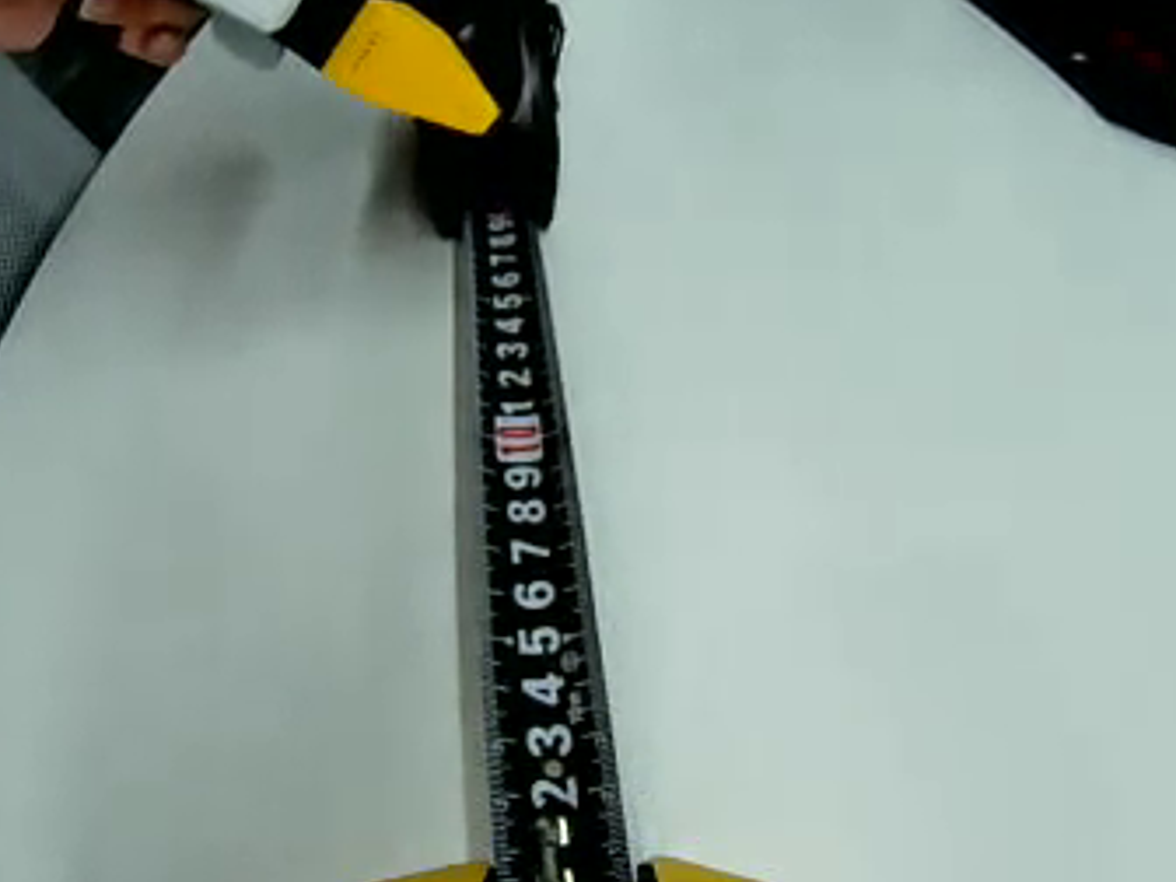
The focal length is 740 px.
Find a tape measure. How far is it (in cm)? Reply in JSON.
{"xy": [547, 743], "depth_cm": 12.6}
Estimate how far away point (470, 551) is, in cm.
17.2
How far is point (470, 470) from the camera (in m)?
0.18
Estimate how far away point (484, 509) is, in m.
0.16
